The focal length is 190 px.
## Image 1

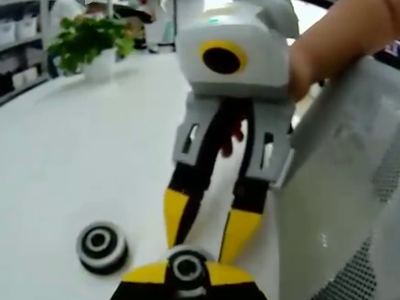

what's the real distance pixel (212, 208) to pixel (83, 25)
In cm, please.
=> Approximately 78.8 cm
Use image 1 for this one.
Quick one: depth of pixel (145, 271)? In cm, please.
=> Approximately 8.6 cm
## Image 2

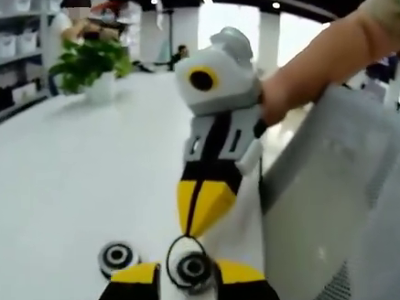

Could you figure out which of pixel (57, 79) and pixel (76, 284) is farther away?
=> Pixel (57, 79)
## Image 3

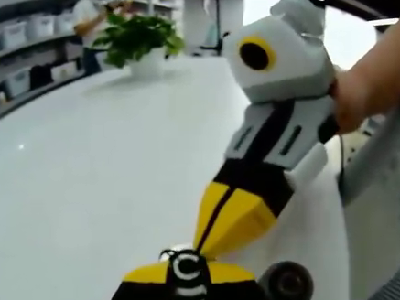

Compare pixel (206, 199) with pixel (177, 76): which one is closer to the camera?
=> Pixel (206, 199)
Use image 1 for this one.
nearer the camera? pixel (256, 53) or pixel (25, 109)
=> Pixel (256, 53)
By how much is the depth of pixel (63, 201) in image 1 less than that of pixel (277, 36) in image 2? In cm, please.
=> 386.3 cm
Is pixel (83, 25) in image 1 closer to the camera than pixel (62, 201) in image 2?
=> No
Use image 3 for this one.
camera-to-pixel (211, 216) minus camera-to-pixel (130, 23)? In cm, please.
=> Approximately -47.5 cm
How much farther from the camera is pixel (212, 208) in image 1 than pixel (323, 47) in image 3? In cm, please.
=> 8.3 cm
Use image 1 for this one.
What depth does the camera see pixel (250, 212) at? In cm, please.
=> Approximately 11.7 cm
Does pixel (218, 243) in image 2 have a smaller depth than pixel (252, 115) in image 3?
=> No
